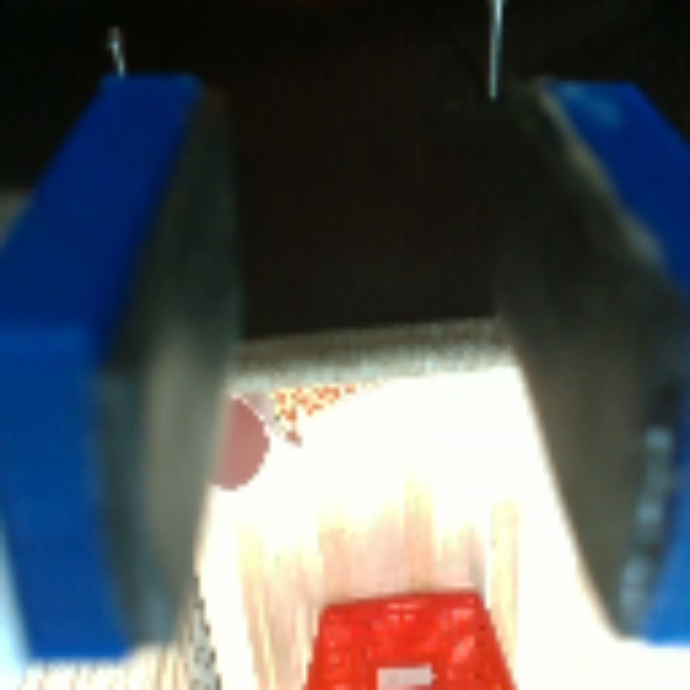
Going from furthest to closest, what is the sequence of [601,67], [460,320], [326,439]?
1. [326,439]
2. [601,67]
3. [460,320]

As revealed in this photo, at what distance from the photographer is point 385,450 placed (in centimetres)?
63.5

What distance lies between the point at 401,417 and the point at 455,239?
44.4 centimetres

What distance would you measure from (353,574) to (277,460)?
13.8 cm

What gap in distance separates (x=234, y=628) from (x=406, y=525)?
0.219m

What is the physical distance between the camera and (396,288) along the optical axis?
0.170 m

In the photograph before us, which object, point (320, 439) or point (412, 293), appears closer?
point (412, 293)

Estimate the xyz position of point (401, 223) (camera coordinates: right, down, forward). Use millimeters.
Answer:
(16, -25, 187)

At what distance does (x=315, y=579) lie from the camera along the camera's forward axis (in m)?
0.709

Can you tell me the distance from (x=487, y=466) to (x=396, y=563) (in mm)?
132

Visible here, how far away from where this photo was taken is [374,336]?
15.7cm

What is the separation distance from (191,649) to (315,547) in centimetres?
14.6

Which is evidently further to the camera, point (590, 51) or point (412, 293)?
point (590, 51)

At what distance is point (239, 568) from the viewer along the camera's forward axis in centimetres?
70.2

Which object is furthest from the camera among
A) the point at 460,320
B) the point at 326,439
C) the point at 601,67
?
the point at 326,439

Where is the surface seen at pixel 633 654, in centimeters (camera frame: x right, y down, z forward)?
(31.5, 25.6, 73.6)

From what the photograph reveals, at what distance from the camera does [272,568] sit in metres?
0.702

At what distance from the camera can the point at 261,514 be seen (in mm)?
671

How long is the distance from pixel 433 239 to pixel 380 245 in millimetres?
15

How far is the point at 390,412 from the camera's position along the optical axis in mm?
615

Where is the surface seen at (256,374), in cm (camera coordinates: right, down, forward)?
(-2.1, 0.5, 15.3)

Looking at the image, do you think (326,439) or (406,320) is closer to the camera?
(406,320)

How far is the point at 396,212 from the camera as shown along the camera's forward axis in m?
0.191
